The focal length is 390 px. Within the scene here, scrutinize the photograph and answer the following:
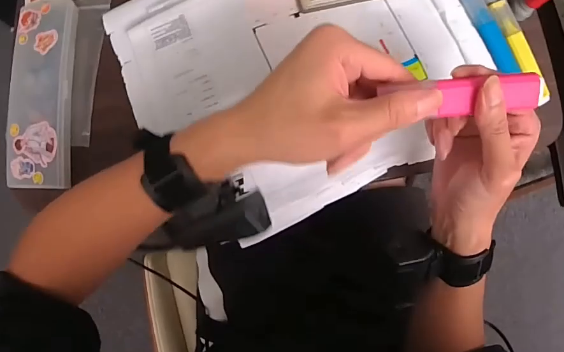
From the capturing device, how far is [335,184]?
0.333 metres

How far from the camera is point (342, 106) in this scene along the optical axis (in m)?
0.210

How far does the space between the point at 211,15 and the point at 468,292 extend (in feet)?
1.127

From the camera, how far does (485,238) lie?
0.283 m

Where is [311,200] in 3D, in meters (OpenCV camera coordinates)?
(0.025, 0.021, 0.336)

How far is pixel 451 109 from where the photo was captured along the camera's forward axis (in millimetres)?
236

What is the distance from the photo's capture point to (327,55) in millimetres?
209

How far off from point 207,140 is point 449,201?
0.593ft

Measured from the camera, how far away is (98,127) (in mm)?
335

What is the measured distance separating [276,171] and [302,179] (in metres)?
0.022

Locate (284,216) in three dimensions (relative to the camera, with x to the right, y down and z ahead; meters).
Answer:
(0.002, 0.035, 0.338)

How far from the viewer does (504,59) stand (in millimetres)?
341

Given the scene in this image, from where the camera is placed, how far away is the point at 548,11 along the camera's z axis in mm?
476

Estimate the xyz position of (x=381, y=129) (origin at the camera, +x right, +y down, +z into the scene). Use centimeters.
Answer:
(5.5, -2.5, 21.3)

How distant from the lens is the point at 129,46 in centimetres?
33.1

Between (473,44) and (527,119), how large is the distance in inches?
5.70
